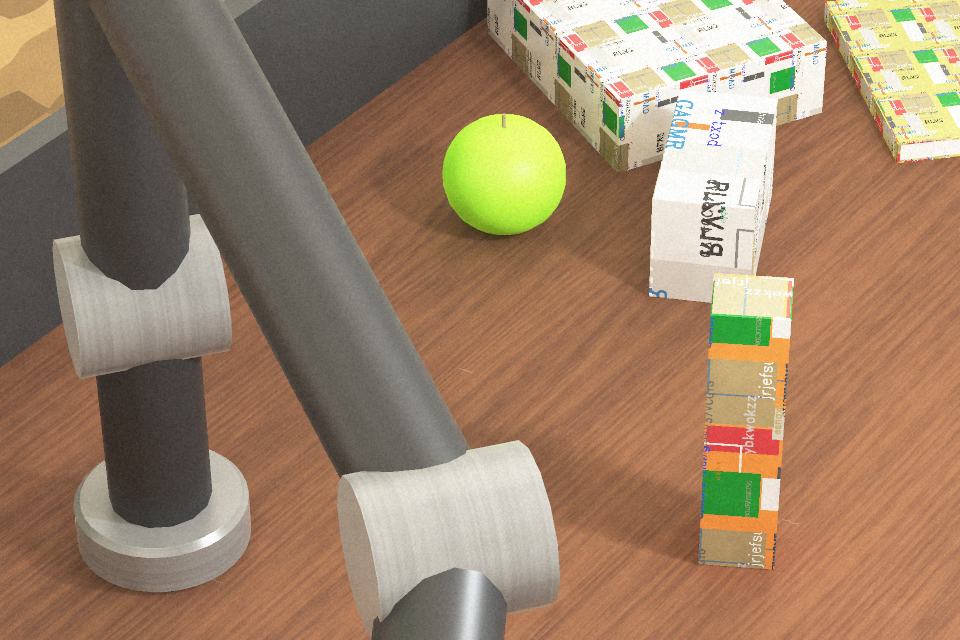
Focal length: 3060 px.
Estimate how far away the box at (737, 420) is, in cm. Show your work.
True size ≈ 4.4 cm
Opposite edges: (705, 418), (783, 423)
Size in the image = sqrt((783 - 705)^2 + (423 - 418)^2) = 78 px
Distance from the camera = focal length * true size / size in the image = 3060 * 4.4 / 78 = 172.6 cm
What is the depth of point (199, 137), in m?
1.490
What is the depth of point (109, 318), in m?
1.680
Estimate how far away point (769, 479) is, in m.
1.765
